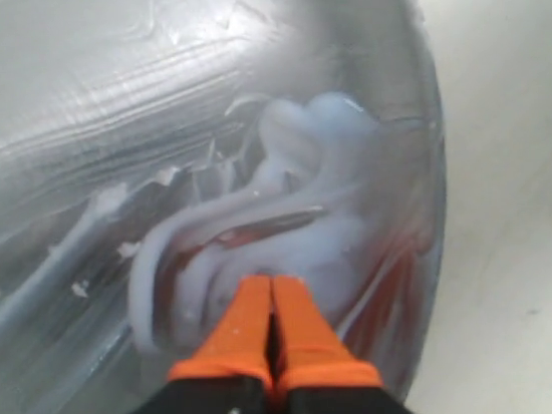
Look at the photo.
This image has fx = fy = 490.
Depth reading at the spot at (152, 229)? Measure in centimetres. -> ~12.2 centimeters
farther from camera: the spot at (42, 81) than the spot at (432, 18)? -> no
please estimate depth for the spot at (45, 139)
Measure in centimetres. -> ~11.3 centimeters
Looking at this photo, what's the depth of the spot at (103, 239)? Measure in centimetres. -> ~12.0 centimeters
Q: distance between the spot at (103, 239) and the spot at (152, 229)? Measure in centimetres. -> ~1.1 centimeters
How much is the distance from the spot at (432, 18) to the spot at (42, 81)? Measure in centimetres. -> ~10.0 centimeters
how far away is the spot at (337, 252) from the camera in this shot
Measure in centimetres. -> ~13.2 centimeters
